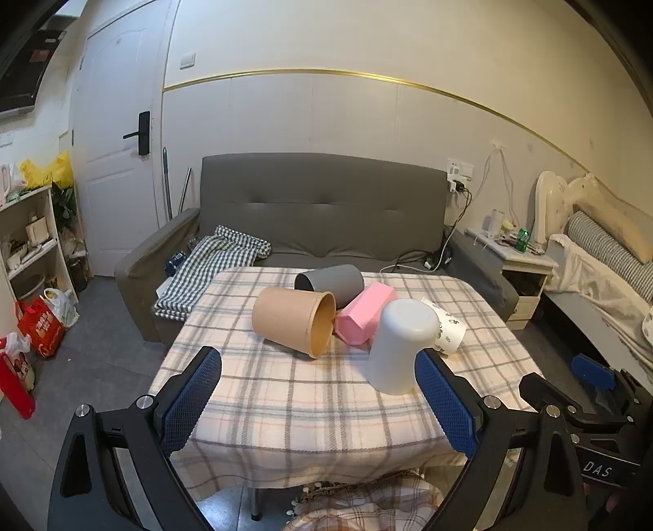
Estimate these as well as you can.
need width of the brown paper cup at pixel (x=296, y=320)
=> The physical width of the brown paper cup at pixel (x=296, y=320) comes out to 70 millimeters.
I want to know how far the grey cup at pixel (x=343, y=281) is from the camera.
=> The camera's distance to the grey cup at pixel (x=343, y=281) comes out to 396 millimeters.
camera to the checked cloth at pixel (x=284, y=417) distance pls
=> From the look of it, the checked cloth at pixel (x=284, y=417) is 240 millimeters from the camera.
